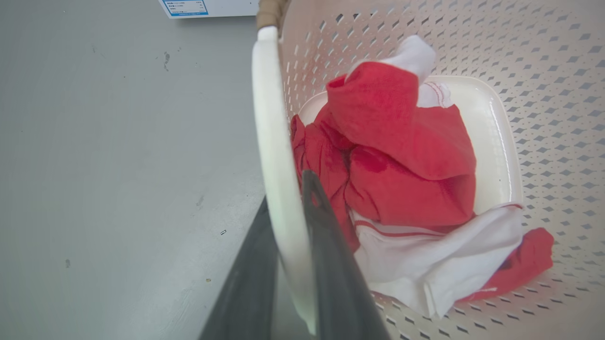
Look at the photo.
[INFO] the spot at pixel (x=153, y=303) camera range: 15 inches
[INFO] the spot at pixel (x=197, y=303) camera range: 16 inches
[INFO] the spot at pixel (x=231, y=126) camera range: 18 inches
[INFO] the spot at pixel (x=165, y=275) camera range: 16 inches
